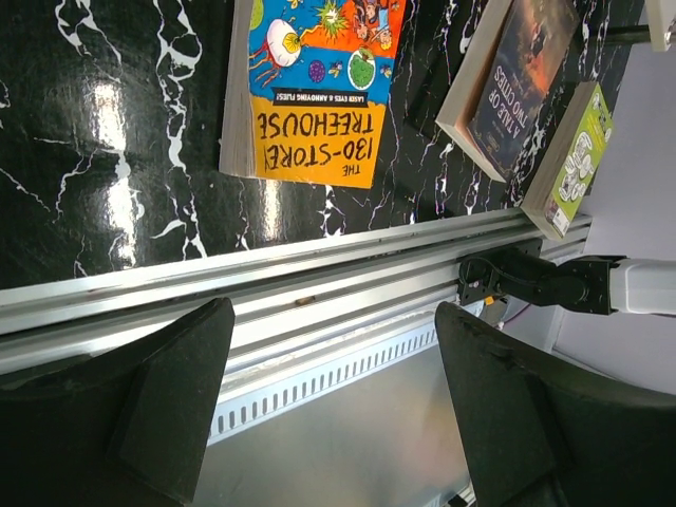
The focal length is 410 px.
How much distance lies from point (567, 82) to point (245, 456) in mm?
609

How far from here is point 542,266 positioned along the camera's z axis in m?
0.521

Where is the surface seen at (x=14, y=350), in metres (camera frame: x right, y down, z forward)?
(-0.192, 0.055, 0.240)

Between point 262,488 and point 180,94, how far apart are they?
1.217 feet

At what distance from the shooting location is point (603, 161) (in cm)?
72.8

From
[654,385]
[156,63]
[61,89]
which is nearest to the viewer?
[61,89]

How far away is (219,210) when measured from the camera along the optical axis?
29.4 centimetres

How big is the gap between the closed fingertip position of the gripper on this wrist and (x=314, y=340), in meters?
0.253

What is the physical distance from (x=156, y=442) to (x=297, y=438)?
1.199 feet

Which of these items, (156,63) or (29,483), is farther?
(156,63)

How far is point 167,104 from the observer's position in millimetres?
250

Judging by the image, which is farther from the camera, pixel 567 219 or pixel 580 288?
pixel 567 219

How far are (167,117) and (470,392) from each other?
0.771 feet

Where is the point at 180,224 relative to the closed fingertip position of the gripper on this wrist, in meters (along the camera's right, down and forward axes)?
(-0.106, -0.042, 0.130)

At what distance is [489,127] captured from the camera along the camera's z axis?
0.425 metres

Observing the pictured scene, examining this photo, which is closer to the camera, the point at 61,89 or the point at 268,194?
the point at 61,89

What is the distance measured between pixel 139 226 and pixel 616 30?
0.701 m

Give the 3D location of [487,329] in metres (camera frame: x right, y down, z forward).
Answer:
(0.041, 0.020, 0.112)

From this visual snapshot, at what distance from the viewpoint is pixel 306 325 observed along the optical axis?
0.384m

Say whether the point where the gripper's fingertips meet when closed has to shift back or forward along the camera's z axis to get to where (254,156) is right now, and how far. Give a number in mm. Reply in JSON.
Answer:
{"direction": "forward", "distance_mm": 106}

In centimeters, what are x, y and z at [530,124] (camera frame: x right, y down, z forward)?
(22.9, -16.0, 49.0)

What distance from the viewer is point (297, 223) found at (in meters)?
0.341

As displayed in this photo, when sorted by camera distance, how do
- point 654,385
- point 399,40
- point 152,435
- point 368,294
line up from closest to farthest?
point 152,435 < point 399,40 < point 368,294 < point 654,385

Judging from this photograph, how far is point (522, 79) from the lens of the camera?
441 mm

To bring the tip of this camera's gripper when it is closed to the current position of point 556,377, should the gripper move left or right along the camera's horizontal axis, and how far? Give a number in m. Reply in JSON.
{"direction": "right", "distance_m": 0.044}

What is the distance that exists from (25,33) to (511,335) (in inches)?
27.89

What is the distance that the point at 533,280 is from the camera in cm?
51.8
